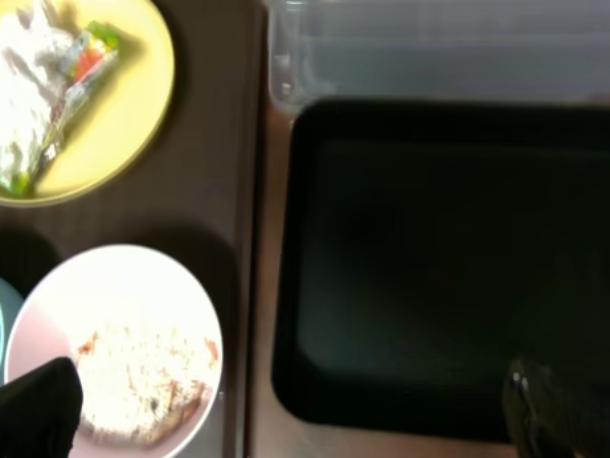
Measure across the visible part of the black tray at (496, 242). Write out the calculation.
True span ~ 19.2 cm
Edge pixels: (490, 440), (498, 106)
Apparent span = sqrt((498 - 490)**2 + (440 - 106)**2) = 334 px
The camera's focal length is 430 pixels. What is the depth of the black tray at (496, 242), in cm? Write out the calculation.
Distance = focal length * true span / apparent span = 430 * 19.2 / 334 = 24.7 cm
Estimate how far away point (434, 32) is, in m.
0.288
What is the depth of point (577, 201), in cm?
27.0
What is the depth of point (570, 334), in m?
0.253
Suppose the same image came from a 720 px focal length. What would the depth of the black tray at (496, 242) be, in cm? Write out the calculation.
Distance = focal length * true span / apparent span = 720 * 19.2 / 334 = 41.4 cm
